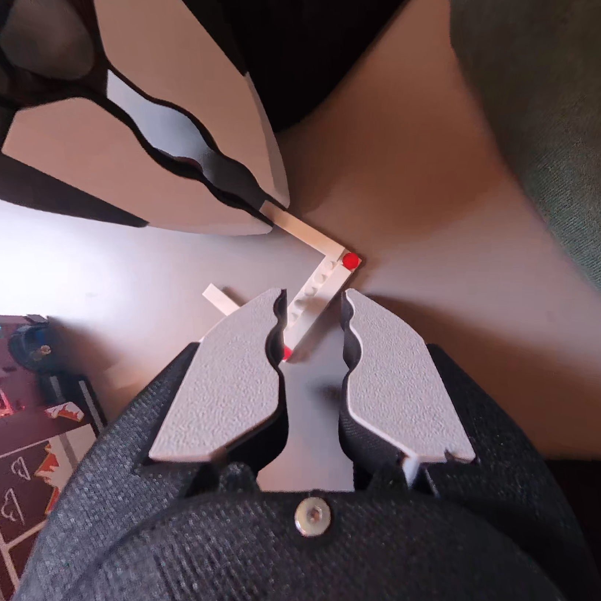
what depth is the green fabric near (x=574, y=112) at
Reply in plain English.
The distance from the camera to the green fabric near (x=574, y=112) is 10.7 cm.
Let me know the depth of the white table near (x=76, y=265). Reply in plain English.
In this image, the depth of the white table near (x=76, y=265) is roughly 18.3 cm.
Which is closer to where the photo was taken from, the red round stud near (x=351, y=260) or pixel (x=81, y=21)? Reply in plain English.
Of the red round stud near (x=351, y=260) and pixel (x=81, y=21), the camera is closer to pixel (x=81, y=21).
Tell me which of pixel (x=59, y=178) and pixel (x=342, y=282) sits nearer to the lens. Reply in plain English.
Between pixel (x=342, y=282) and pixel (x=59, y=178), the nearer to the camera turns out to be pixel (x=59, y=178).
What is the distance between the white table near (x=76, y=265) and the red round stud near (x=351, y=260), measured point to point? Reply in plain English.
The vector from the white table near (x=76, y=265) to the red round stud near (x=351, y=260) has a length of 16.0 cm.
From this vantage point, how far off is the dark red printed box near (x=18, y=438)? Reply in plain English.
The estimated depth of the dark red printed box near (x=18, y=438) from the camera is 13.0 cm.
